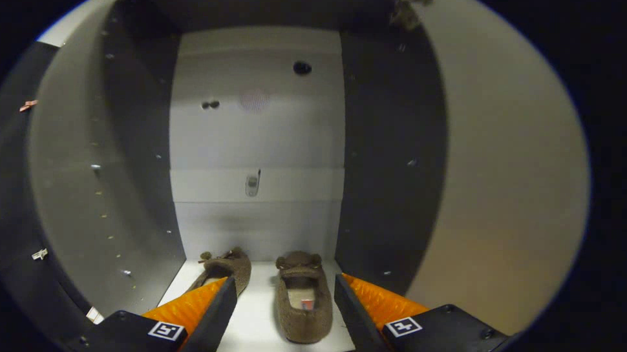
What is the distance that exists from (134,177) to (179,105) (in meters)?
0.19

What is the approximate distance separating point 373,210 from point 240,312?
26.8cm

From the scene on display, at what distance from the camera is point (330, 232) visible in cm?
42.8

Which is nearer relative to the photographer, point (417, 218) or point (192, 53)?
point (417, 218)

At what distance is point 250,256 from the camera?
0.41 metres

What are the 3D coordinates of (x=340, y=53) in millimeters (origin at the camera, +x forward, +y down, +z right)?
(368, -292, 65)

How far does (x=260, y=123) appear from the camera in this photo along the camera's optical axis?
36.1 centimetres

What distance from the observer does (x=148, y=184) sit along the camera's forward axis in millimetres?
257

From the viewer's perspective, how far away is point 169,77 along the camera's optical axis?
29.2 centimetres

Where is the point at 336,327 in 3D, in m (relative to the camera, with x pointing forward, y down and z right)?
(0.226, 0.245, 0.042)

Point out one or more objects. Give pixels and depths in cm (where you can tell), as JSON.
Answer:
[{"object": "cabinet", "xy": [255, 131], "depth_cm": 36.1}, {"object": "door", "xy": [507, 163]}]

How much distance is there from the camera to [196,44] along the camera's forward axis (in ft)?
0.99

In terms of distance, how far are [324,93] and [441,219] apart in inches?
12.60

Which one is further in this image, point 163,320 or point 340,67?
point 340,67

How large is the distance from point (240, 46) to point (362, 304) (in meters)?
0.48

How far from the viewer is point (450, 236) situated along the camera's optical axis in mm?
149

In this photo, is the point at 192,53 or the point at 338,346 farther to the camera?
the point at 192,53

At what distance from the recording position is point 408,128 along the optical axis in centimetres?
21.4
